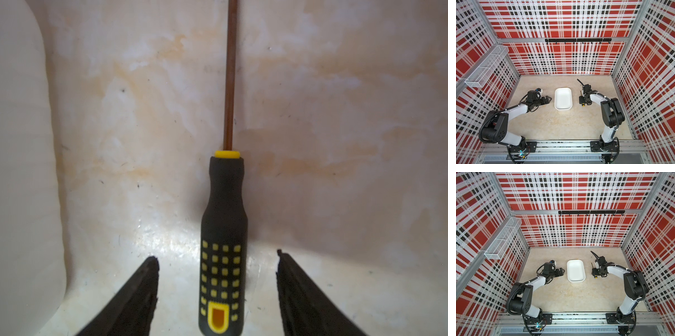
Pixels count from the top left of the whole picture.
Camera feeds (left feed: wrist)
**Question:** The point at 309,113 is how far from the camera?
**Answer:** ~10.0 centimeters

**Question:** Which one is more distant from the lens: the screwdriver @ 223,232 or the point at 71,274?
**Answer:** the point at 71,274

**Question:** Compute the depth of the point at 152,187 in camera coordinates.
**Answer:** ~11.5 centimeters

**Question:** How far is it from the screwdriver @ 223,232 over to the point at 319,226?
**Answer:** ~5.4 centimeters

**Question:** For this image, determine the depth of the point at 348,138.
**Answer:** ~9.9 centimeters

